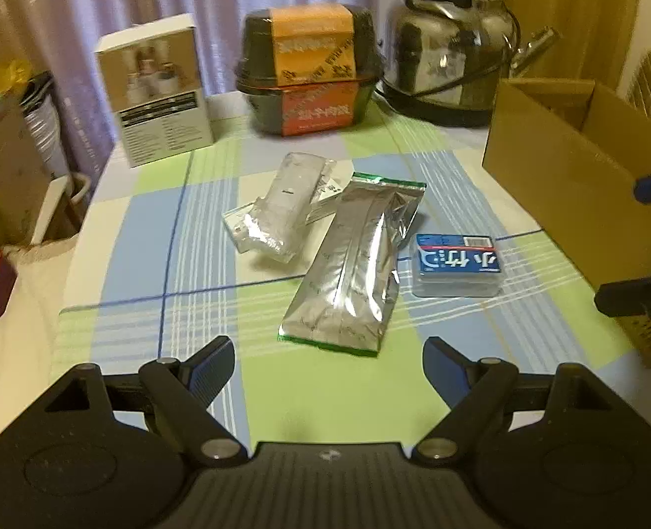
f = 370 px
In camera coordinates, the checked tablecloth @ (148, 233) has a depth of 37.9 cm.
In camera coordinates, pixel (293, 345) has a depth of 29.1 cm.
In the depth comparison of pixel (88, 11) and pixel (440, 265), the closer one is pixel (440, 265).
The camera is separated from pixel (118, 117) by 40.3 cm.
